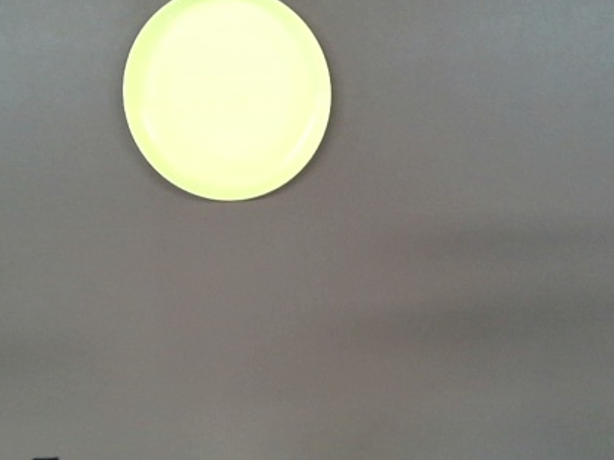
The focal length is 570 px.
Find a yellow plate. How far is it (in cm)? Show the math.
Pixel: (228, 92)
Opposite edges: (123, 93), (330, 93)
Size in the image = 330 − 123 = 207 px
Actual size ≈ 18.5 cm
Depth = focal length × actual size / size in the image = 570 × 18.5 / 207 = 50.9 cm
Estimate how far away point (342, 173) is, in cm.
54.8
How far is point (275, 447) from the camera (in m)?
0.63
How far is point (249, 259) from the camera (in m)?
0.57
